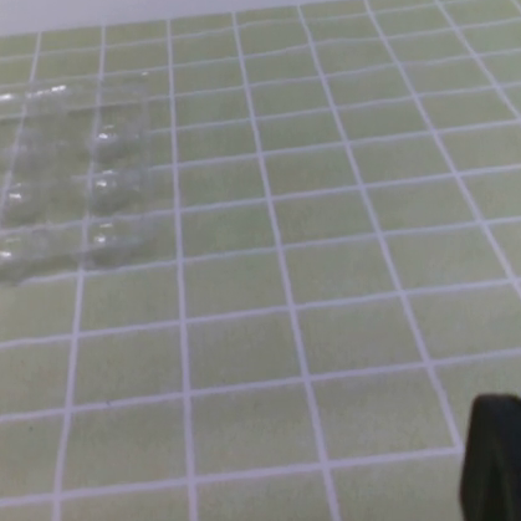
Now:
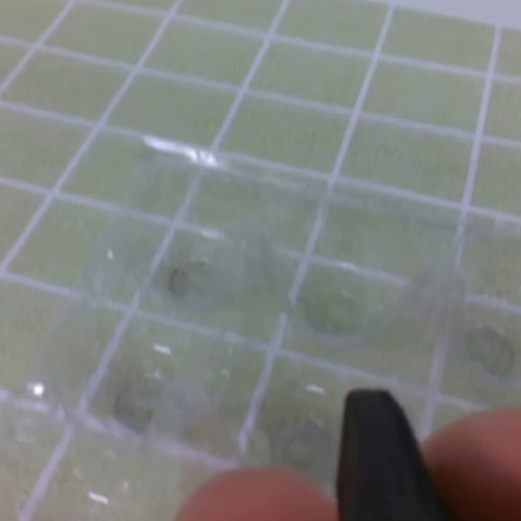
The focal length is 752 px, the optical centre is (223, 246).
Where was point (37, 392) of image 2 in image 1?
out of view
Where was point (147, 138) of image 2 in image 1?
out of view
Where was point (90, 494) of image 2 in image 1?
out of view
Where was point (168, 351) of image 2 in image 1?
out of view
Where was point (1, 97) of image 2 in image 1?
out of view
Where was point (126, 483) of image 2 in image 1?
out of view
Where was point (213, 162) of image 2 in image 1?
out of view
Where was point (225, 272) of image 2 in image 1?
out of view
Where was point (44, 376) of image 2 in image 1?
out of view
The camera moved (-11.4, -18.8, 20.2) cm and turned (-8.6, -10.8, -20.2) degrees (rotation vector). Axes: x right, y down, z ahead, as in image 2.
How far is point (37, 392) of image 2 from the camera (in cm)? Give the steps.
Same point in image 1: out of view, so can't triangulate
Depth by eye ~ 22.6 cm
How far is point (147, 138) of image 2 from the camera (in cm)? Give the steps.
Same point in image 1: out of view, so can't triangulate
Depth by eye ~ 29.7 cm
